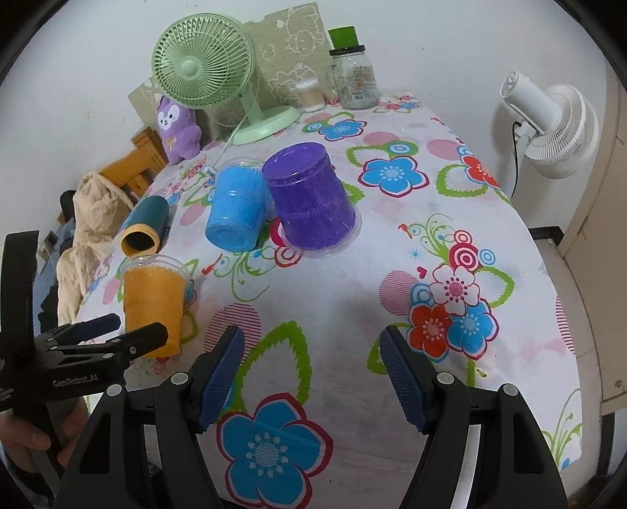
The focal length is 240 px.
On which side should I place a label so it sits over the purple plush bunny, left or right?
left
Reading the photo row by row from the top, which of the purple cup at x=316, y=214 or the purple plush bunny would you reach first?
the purple plush bunny
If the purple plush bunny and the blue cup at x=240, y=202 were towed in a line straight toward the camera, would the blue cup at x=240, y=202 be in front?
yes
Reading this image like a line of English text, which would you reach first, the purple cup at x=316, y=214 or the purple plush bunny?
the purple plush bunny
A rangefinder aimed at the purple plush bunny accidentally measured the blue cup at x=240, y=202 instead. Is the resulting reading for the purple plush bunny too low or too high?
too low
